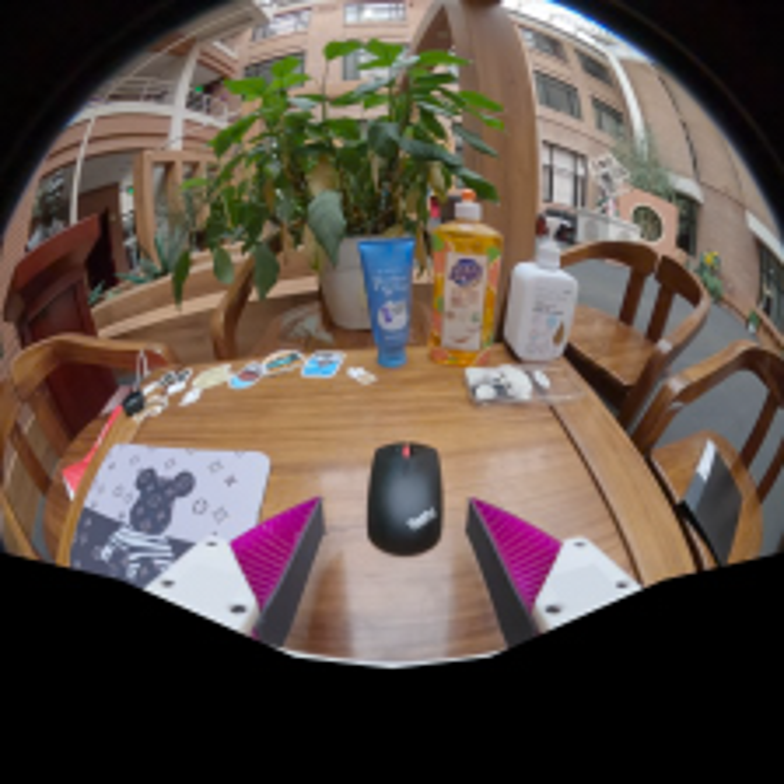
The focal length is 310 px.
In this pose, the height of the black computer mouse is 2.6cm.
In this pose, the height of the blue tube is 15.1cm.
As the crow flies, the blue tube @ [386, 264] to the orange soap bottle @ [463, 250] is 8.7cm.
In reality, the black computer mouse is 4.8cm wide.
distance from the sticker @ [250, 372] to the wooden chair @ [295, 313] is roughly 66.8cm
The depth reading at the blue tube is 32.2cm.
